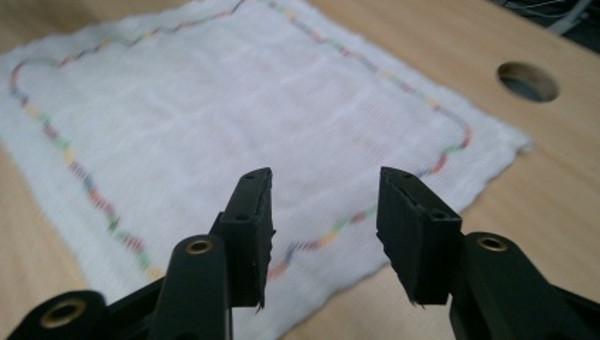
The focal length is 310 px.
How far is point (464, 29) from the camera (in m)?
0.292
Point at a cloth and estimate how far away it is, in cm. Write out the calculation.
Pixel: (167, 101)
Edge pixels: (68, 244), (368, 44)
Apparent size = sqrt((368 - 68)^2 + (244 - 44)^2) = 361 px
Actual size ≈ 26.1 cm
Depth = focal length * actual size / apparent size = 310 * 26.1 / 361 = 22.4 cm
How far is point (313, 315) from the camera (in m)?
0.154
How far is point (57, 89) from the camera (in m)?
0.224
